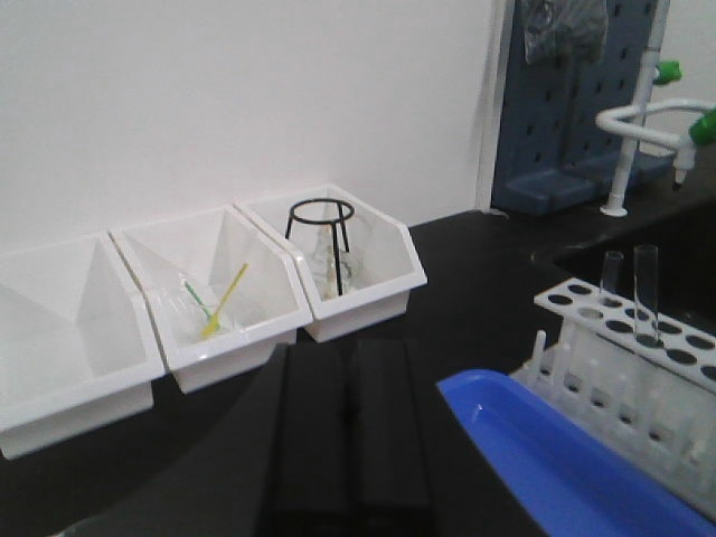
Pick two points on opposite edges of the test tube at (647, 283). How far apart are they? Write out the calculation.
True size ≈ 9.0 cm
Edge pixels: (647, 244), (647, 346)
Apparent size = 346 - 244 = 102 px
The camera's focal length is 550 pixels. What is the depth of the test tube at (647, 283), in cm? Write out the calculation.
Depth = focal length × true size / apparent size = 550 × 9.0 / 102 = 48.5 cm
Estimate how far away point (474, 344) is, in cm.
64.3
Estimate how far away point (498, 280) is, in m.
0.779
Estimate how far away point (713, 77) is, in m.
1.306
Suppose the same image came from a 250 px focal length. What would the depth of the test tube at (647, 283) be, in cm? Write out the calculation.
Depth = focal length × true size / apparent size = 250 × 9.0 / 102 = 22.1 cm
